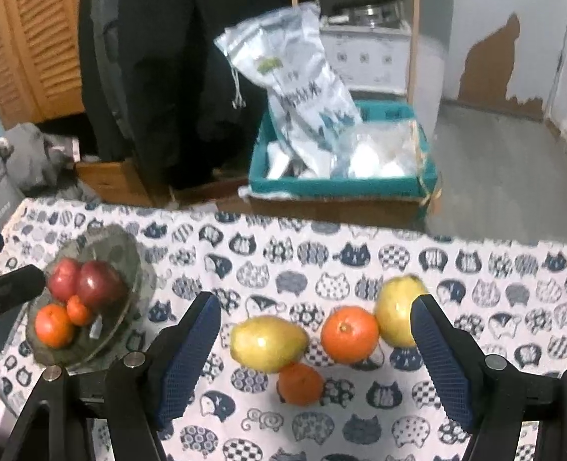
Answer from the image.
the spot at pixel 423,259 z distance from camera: 37.3 cm.
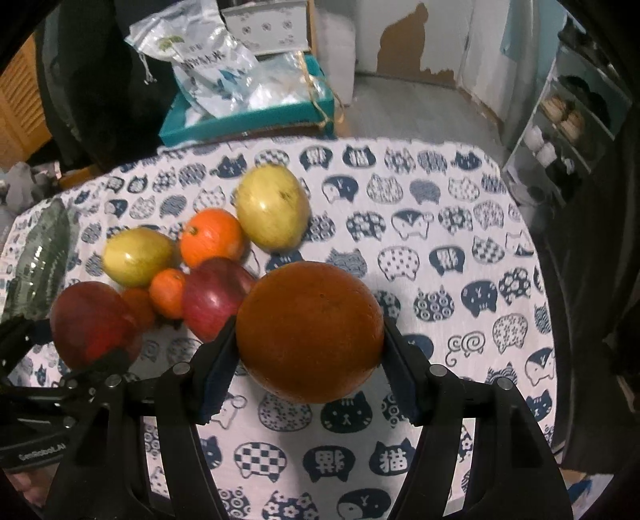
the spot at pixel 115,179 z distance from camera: 28.1 cm.
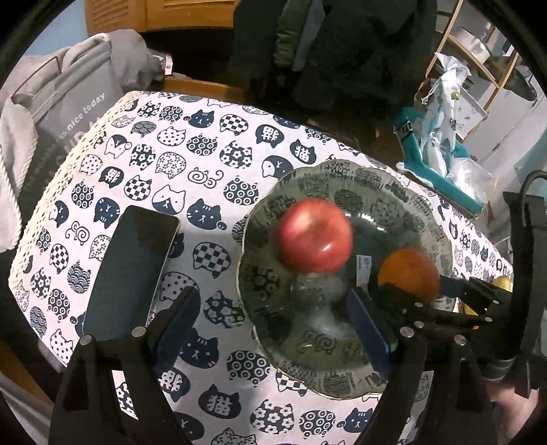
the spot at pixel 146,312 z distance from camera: 16.2 cm.
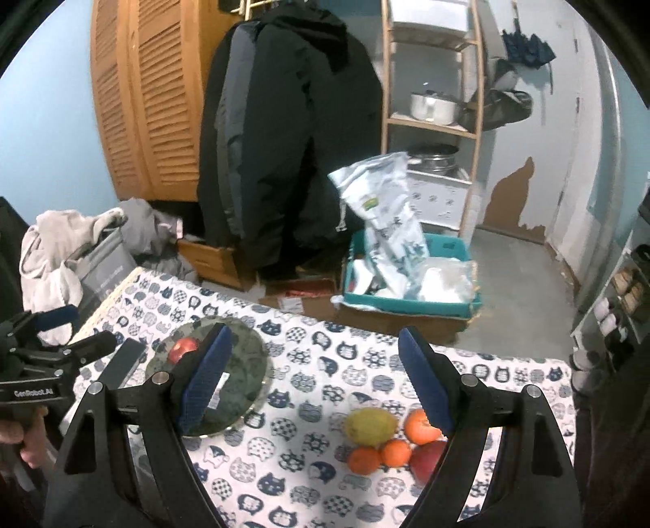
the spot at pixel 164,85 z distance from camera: 56.2 cm.
